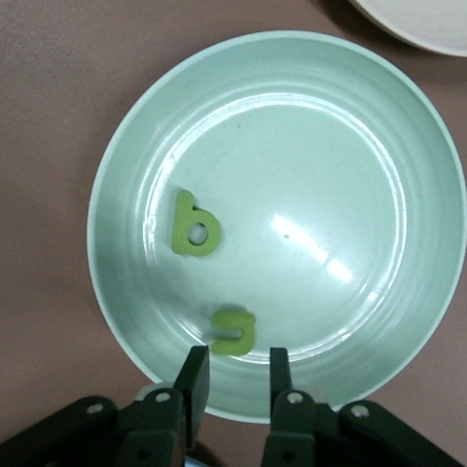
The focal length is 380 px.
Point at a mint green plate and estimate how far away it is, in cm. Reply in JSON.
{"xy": [321, 160], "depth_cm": 20.8}
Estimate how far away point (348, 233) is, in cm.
21.8
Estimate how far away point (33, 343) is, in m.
0.193
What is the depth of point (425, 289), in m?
0.218
